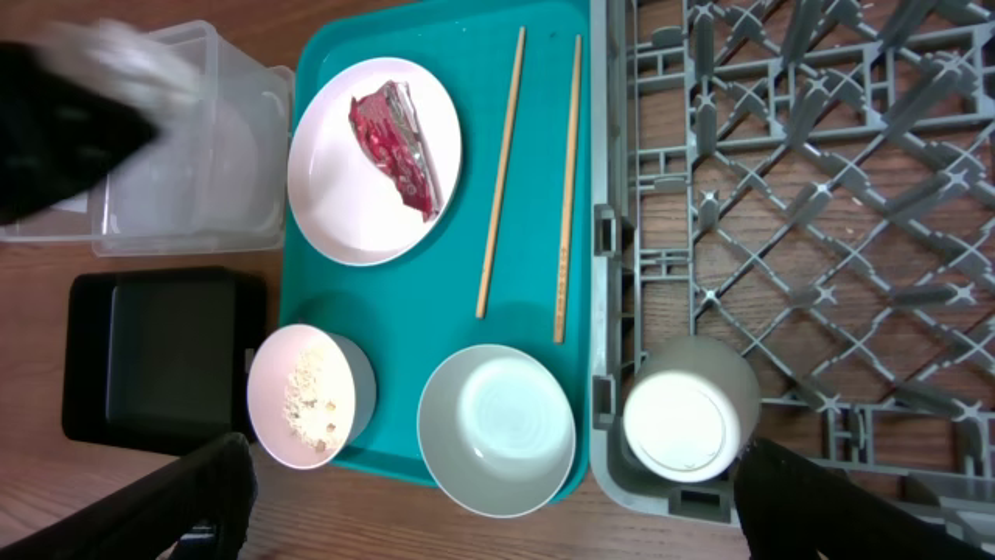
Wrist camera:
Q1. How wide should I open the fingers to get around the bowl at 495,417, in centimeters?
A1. 11.4 cm

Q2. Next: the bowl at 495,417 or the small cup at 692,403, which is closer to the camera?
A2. the small cup

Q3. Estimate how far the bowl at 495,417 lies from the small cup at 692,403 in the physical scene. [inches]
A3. 7.4 in

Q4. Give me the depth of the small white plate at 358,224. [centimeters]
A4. 46.3 cm

